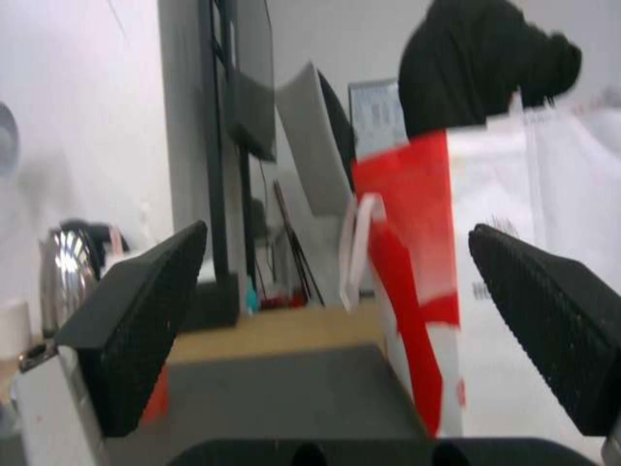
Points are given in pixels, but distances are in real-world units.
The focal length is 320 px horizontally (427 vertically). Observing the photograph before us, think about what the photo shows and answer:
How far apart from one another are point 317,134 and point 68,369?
1.733m

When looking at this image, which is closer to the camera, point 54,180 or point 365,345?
point 365,345

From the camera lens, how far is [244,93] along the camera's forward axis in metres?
0.910

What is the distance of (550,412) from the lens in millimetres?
334

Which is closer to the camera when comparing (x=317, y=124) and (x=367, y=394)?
(x=367, y=394)

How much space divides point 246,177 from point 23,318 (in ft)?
3.094

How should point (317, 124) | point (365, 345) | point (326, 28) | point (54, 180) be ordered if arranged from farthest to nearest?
point (326, 28) → point (317, 124) → point (54, 180) → point (365, 345)

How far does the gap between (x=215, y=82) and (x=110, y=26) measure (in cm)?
28.5

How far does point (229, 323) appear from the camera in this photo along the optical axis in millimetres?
827

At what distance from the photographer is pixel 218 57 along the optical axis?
3.322 feet

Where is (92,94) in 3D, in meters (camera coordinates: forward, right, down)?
(0.856, -0.603, -0.284)

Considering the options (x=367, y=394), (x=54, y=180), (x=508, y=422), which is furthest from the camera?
(x=54, y=180)

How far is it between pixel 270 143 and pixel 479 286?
1.200 m

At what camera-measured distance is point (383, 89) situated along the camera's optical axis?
2733mm

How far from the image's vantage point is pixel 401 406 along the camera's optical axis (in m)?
0.475

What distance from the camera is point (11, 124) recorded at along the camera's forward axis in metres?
0.732

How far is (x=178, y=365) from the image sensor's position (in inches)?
25.22

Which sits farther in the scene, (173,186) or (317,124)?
(317,124)

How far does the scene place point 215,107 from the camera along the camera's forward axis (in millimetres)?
969

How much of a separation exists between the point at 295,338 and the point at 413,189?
456 millimetres

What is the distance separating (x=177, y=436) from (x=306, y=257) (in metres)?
2.940

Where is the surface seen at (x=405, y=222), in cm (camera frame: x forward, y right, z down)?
(37.5, 11.2, -0.9)

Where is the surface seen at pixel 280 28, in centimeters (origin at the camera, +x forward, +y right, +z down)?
(312.5, -31.7, -152.5)
